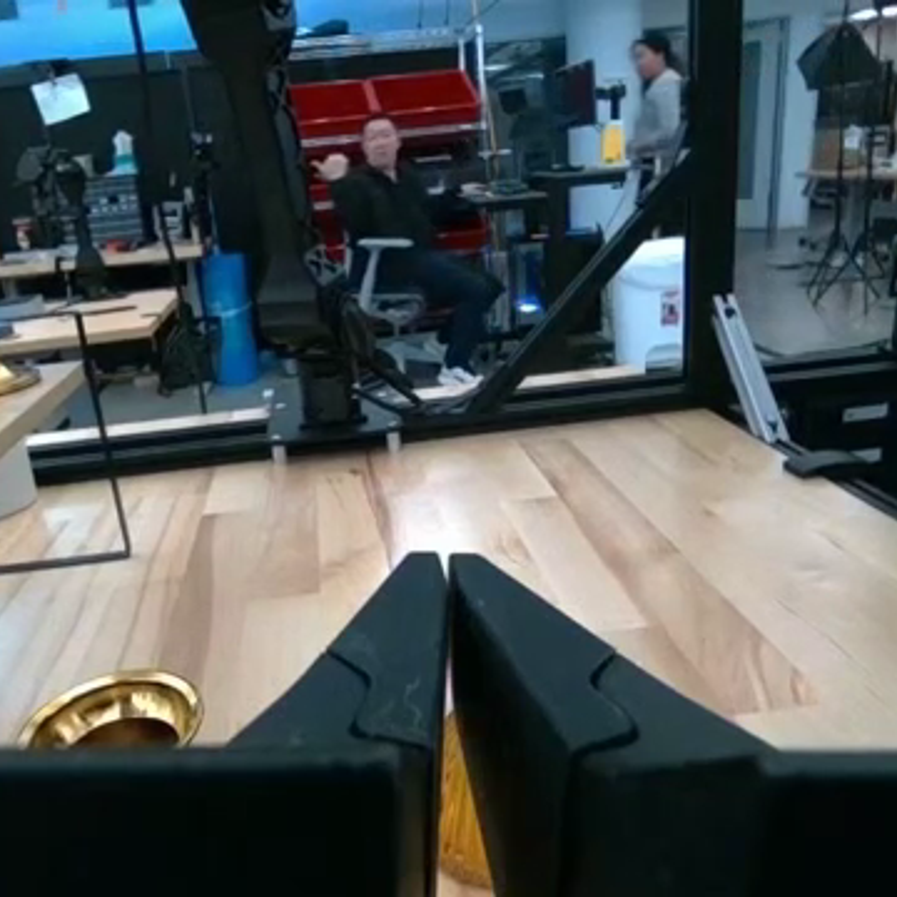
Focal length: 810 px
To reach the brass holder seen at <130, 708> from the image centre, should the gripper move away from or towards the image's left edge?
=> towards
If the left and right halves of the photo were swapped, would the brass holder seen at <130, 708> end up in the right half?
=> yes
